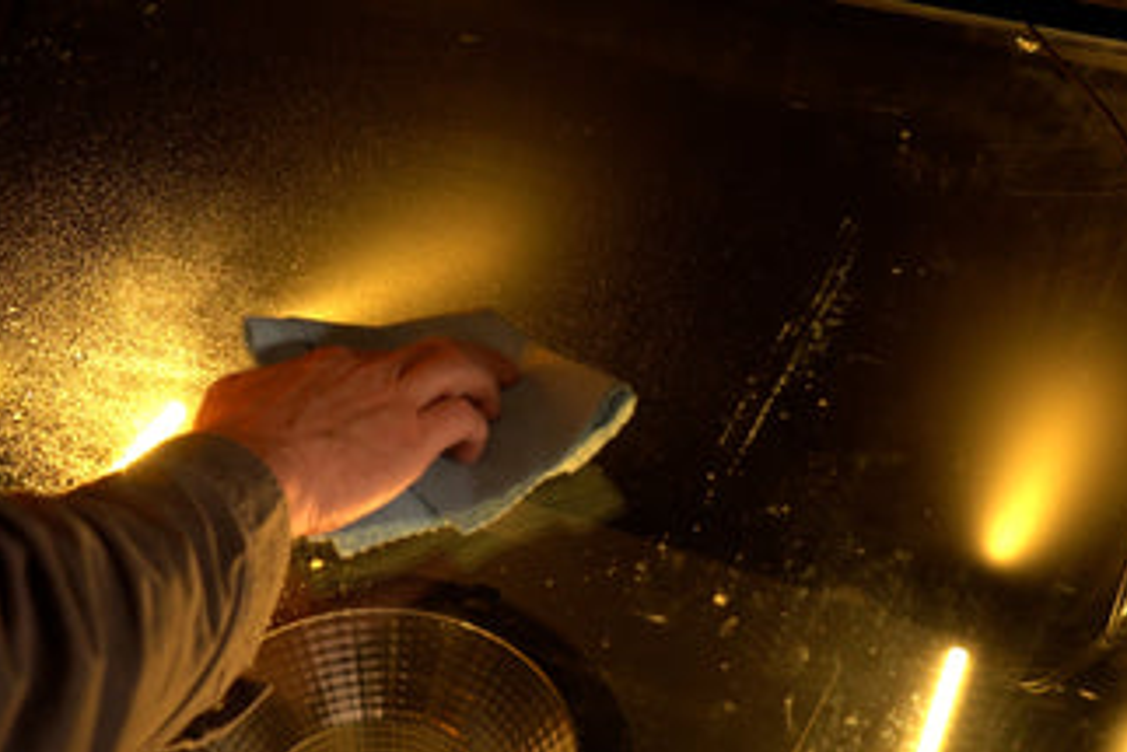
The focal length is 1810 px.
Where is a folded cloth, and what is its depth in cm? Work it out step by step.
Pixel: (516, 442)
Endpoints: (253, 355), (607, 442)
Apparent size = √((607 − 253)² + (442 − 355)²) = 365 px
True size ≈ 13.7 cm
Distance = focal length × true size ÷ apparent size = 1810 × 13.7 ÷ 365 = 67.9 cm
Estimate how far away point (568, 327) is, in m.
0.75
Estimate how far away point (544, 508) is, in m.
0.71
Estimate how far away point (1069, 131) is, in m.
0.81
